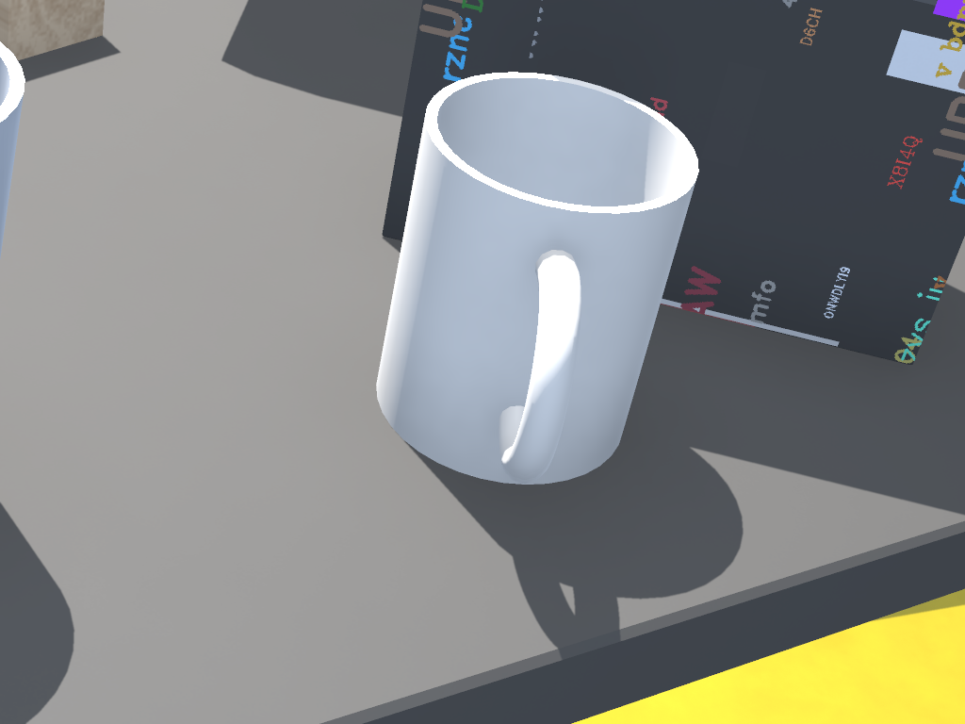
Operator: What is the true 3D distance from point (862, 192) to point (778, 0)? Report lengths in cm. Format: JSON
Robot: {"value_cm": 6}
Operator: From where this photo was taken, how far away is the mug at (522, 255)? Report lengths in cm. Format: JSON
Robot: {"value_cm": 41}
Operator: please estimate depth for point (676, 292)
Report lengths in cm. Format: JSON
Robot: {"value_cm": 53}
